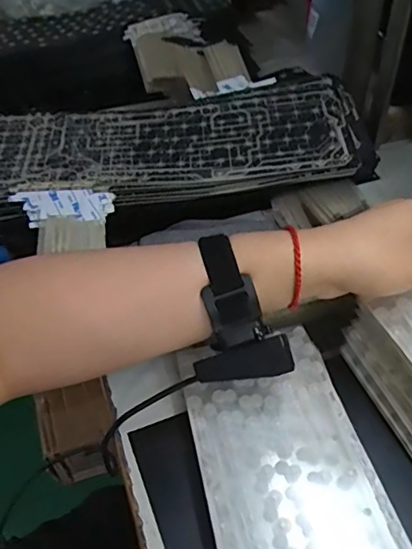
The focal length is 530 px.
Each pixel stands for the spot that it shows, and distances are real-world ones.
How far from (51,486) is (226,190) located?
3.106ft

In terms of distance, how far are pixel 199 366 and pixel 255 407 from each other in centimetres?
6.2

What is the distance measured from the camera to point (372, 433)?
424 mm

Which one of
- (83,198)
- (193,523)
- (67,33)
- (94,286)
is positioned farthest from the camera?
(67,33)

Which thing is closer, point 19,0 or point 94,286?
point 94,286

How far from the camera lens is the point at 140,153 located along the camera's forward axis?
1.735ft

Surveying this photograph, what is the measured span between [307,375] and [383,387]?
0.064m

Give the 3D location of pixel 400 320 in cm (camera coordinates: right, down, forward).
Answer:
(14.9, 3.6, 39.8)

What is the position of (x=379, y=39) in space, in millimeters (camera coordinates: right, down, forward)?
(207, -279, 634)

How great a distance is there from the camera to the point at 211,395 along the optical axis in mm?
417

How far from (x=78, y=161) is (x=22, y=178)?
0.054 metres

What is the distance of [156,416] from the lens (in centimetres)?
42.7

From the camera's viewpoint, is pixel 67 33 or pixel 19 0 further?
pixel 19 0

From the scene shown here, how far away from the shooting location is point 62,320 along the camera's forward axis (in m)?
0.348

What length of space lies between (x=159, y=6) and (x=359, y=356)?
1.977 feet

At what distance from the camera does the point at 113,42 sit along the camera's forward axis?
0.710 metres

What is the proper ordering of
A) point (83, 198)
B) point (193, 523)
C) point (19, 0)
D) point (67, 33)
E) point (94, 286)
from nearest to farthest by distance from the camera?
point (94, 286), point (193, 523), point (83, 198), point (67, 33), point (19, 0)

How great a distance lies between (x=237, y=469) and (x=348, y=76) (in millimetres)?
505

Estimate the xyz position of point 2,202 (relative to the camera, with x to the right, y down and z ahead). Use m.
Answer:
(-0.183, -0.064, 0.482)

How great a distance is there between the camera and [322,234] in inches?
14.26

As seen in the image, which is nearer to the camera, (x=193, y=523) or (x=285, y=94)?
(x=193, y=523)

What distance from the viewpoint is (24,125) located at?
553 mm

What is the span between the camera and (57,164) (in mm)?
513
